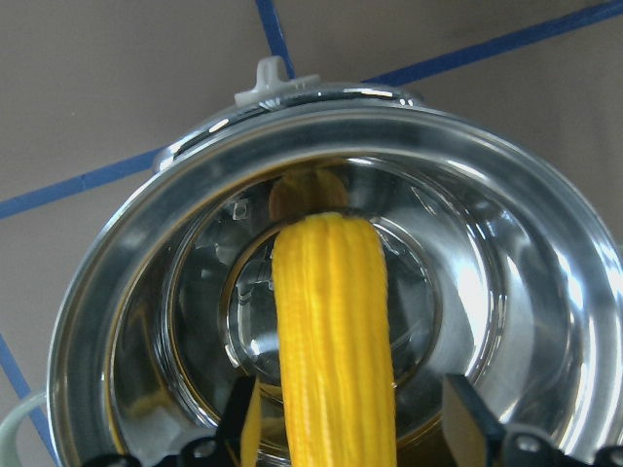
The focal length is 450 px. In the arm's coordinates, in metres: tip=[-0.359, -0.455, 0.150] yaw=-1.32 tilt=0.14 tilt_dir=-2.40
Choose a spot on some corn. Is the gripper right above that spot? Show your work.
Corn: pixel (329, 272)
Where the gripper would land: (334, 338)
Gap right in the picture ≈ -0.002 m
Gap up in the picture ≈ 0.029 m
Picture right, in the arm's axes = (cos(yaw), sin(yaw)) = (cos(-1.32), sin(-1.32)) = (0.248, -0.969)
Picture up, in the arm's axes = (-sin(yaw), cos(yaw)) = (0.969, 0.248)
Move = gap right · picture right + gap up · picture up = -0.002 · (0.248, -0.969) + 0.029 · (0.969, 0.248) = (0.028, 0.009) m
New position = tip + move = (-0.359, -0.455) + (0.028, 0.009) = (-0.331, -0.446) m
Length of the move = √(0.028² + 0.009²) = 0.029 m
Lined up (within 0.02 m)? 0.029 ≥ 0.02, so no
